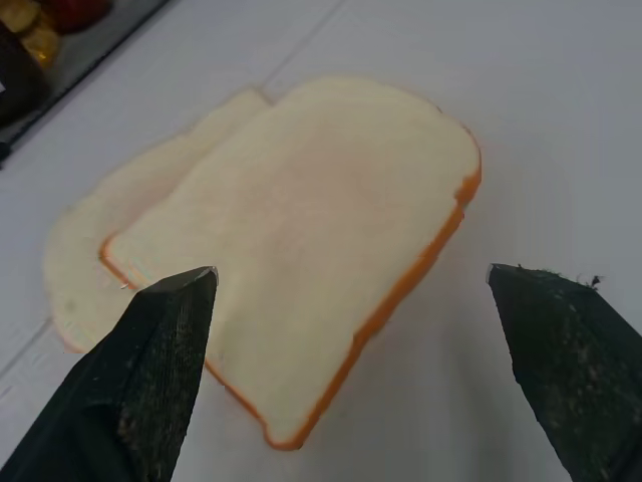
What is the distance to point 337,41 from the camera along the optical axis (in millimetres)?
245

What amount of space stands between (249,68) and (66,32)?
205 mm

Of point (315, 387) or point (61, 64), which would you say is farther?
point (61, 64)

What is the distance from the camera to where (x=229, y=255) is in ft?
0.522

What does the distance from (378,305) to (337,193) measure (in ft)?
0.165

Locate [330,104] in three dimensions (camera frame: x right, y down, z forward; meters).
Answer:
(0.004, -0.066, 0.187)

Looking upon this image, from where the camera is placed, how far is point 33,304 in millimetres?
200

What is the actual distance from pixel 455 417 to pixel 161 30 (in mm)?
339

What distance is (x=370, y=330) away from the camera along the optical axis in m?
0.133

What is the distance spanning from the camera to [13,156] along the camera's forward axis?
10.76 inches

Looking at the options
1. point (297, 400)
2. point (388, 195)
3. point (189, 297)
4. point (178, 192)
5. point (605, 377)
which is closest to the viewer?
point (605, 377)

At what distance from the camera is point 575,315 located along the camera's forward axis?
0.224 feet

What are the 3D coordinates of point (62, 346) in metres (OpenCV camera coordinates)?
(-0.121, 0.048, 0.182)

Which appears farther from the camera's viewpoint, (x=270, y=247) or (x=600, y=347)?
(x=270, y=247)

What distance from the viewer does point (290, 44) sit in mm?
256

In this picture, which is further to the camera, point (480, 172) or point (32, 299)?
point (32, 299)

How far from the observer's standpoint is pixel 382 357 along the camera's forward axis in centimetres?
13.8

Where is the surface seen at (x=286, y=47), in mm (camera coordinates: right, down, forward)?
(-23, -128, 255)

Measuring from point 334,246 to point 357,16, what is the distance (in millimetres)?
185

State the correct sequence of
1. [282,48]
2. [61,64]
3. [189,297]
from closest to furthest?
[189,297]
[282,48]
[61,64]

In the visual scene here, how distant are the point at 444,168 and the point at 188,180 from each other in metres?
0.118

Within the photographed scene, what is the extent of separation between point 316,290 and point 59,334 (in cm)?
13.4

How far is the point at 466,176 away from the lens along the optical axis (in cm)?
14.8
